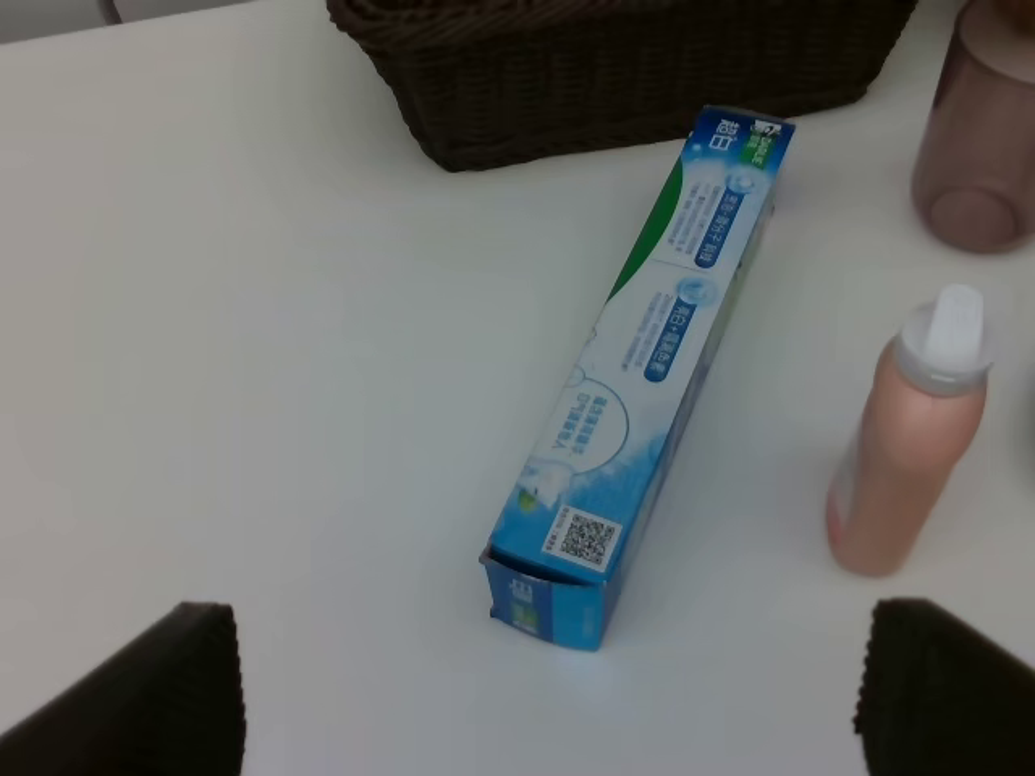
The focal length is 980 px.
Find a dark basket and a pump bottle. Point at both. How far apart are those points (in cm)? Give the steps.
Dark basket: at (631, 67), depth ~ 45.8 cm
Pump bottle: at (906, 455), depth ~ 30.0 cm
Offset in the image plane ~ 18.3 cm
Depth offset = 45.8 - 30.0 = 15.8 cm
Distance = sqrt(offset in the image plane**2 + depth offset**2) = sqrt(18.3**2 + 15.8**2) = 24.2 cm
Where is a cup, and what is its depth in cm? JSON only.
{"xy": [979, 122], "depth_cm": 39.9}
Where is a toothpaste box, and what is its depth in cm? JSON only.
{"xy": [647, 364], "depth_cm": 35.4}
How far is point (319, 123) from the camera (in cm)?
52.5
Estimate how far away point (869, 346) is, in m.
0.425
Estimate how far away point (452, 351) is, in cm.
43.4
